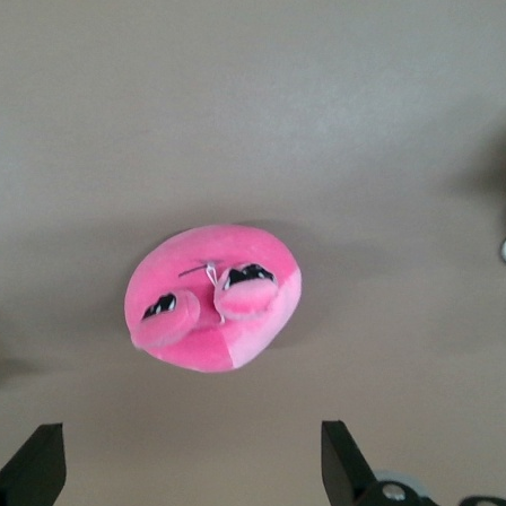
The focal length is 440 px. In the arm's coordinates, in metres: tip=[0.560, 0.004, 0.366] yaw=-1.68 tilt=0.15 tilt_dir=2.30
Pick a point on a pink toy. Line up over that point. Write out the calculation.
Pink toy: at (214, 294)
Going straight down, the gripper lands at: (231, 290)
Gap right in the image ≈ -0.016 m
Gap up in the image ≈ -0.008 m
Image right, in the arm's axes = (cos(yaw), sin(yaw)) = (cos(-1.68), sin(-1.68)) = (-0.109, -0.994)
Image up, in the arm's axes = (-sin(yaw), cos(yaw)) = (0.994, -0.109)
Move = gap right · image right + gap up · image up = -0.016 · (-0.109, -0.994) + (-0.008) · (0.994, -0.109) = (-0.006, 0.017) m
Target = tip + move = (0.560, 0.004) + (-0.006, 0.017) = (0.554, 0.021) m
Distance to move = √((-0.006)² + 0.017²) = 0.018 m
Already lined up (within 0.02 m)? 0.018 < 0.02, so yes
